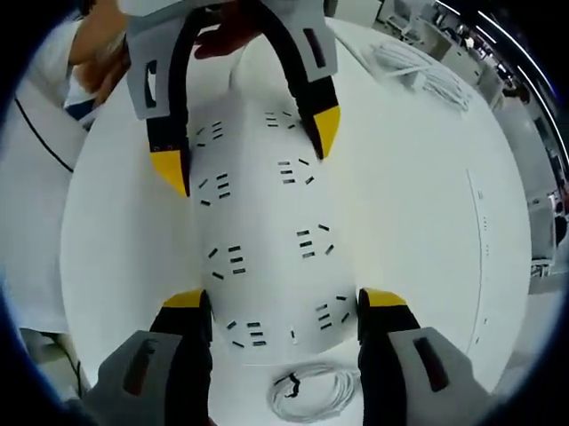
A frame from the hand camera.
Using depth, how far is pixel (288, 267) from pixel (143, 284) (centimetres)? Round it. around 12cm
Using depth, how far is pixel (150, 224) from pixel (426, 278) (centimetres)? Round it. around 25cm
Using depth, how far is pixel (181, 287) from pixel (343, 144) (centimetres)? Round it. around 18cm
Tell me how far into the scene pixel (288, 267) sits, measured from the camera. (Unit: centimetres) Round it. around 10cm
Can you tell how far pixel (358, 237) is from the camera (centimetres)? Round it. around 14cm
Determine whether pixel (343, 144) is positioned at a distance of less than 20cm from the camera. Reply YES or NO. YES
